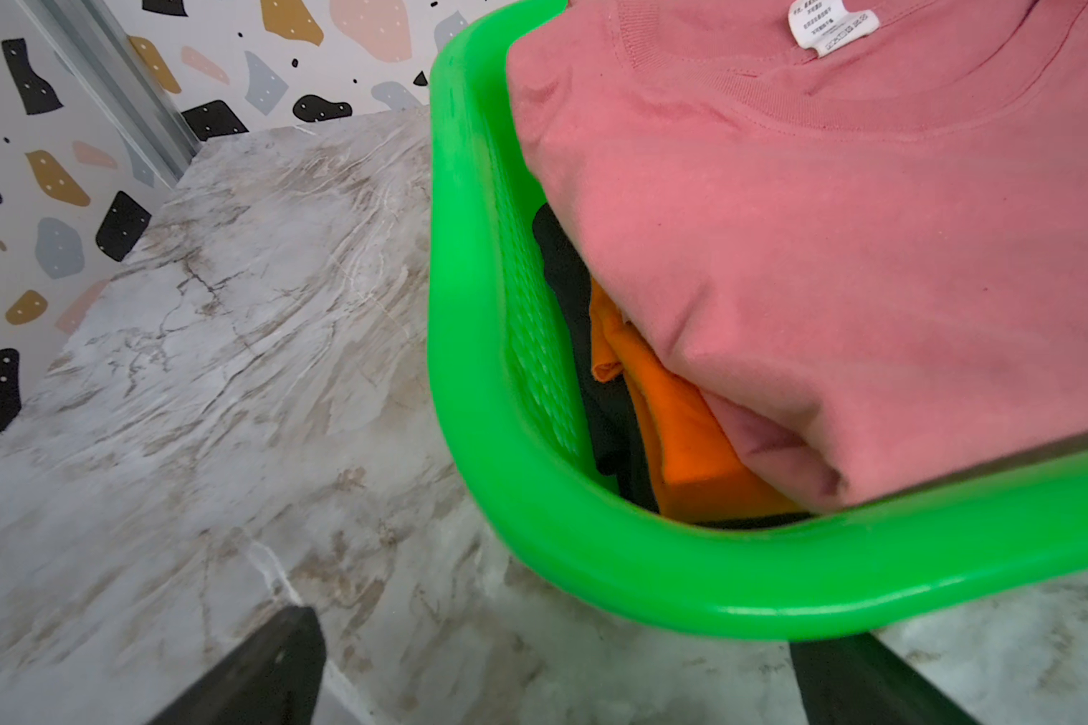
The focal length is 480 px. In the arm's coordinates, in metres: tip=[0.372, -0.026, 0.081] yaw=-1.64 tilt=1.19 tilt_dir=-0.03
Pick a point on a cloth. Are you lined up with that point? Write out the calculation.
Cloth: pixel (704, 481)
Where the gripper would land if it went straight down: (582, 684)
Error right in the picture ~ 0.034 m
Error up in the picture ~ 0.029 m
Picture right, in the arm's axes = (cos(yaw), sin(yaw)) = (cos(-1.64), sin(-1.64)) = (-0.069, -0.998)
Picture up, in the arm's axes = (-sin(yaw), cos(yaw)) = (0.998, -0.069)
Move = error right * picture right + error up * picture up = 0.034 * (-0.069, -0.998) + 0.029 * (0.998, -0.069) = (0.027, -0.036) m
Goal = tip + move = (0.372, -0.026) + (0.027, -0.036) = (0.399, -0.062) m
Length of the move = sqrt(0.027**2 + (-0.036)**2) = 0.045 m
Lined up (within 0.02 m)? 0.045 >= 0.02, so no
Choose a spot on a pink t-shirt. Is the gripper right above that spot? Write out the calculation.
Pink t-shirt: pixel (923, 236)
Where the gripper would land if it went straight down: (582, 684)
Error right in the picture ~ 0.109 m
Error up in the picture ~ 0.091 m
Picture right, in the arm's axes = (cos(yaw), sin(yaw)) = (cos(-1.64), sin(-1.64)) = (-0.069, -0.998)
Picture up, in the arm's axes = (-sin(yaw), cos(yaw)) = (0.998, -0.069)
Move = error right * picture right + error up * picture up = 0.109 * (-0.069, -0.998) + 0.091 * (0.998, -0.069) = (0.083, -0.115) m
Goal = tip + move = (0.372, -0.026) + (0.083, -0.115) = (0.455, -0.141) m
Length of the move = sqrt(0.083**2 + (-0.115)**2) = 0.142 m
Lined up (within 0.02 m)? 0.142 >= 0.02, so no
